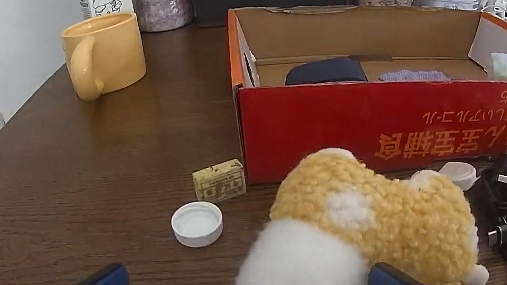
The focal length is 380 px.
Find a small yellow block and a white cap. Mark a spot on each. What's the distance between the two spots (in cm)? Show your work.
Small yellow block: pixel (221, 181), depth ~ 23.6 cm
White cap: pixel (196, 222), depth ~ 21.8 cm
Gap across the image ~ 2.7 cm
Depth gap = 23.6 - 21.8 = 1.8 cm
Total distance = sqrt(gap across the image**2 + depth gap**2) = sqrt(2.7**2 + 1.8**2) = 3.2 cm
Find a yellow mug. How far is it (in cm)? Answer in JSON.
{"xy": [104, 53], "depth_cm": 37.9}
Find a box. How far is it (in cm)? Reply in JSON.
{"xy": [396, 126], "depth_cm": 22.7}
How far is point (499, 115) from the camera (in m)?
0.225
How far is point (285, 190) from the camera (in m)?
0.170
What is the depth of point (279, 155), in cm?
23.9
